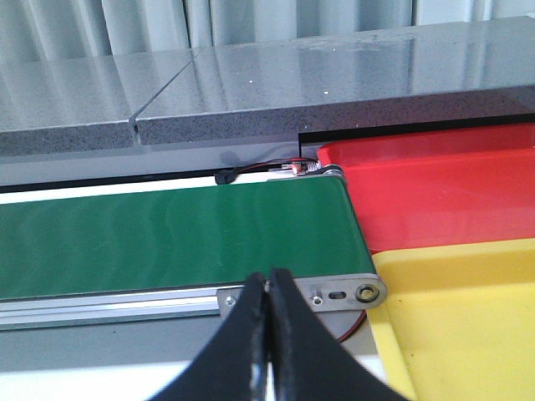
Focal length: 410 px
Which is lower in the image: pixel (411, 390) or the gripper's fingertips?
Pixel (411, 390)

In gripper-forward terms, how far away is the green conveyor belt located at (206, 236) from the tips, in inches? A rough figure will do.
~8 in

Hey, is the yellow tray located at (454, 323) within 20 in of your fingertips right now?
Yes

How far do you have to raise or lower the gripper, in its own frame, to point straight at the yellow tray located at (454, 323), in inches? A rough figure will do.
Down 5 in

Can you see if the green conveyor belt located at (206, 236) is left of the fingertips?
Yes

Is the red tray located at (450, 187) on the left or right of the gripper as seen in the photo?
Right

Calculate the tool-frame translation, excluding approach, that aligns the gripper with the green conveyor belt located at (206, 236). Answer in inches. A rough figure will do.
Left 2 in, down 3 in

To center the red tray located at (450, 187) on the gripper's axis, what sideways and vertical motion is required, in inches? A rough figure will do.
Right 9 in, down 4 in

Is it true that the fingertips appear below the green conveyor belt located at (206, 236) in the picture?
Yes

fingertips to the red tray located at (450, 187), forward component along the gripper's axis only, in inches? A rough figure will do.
~15 in

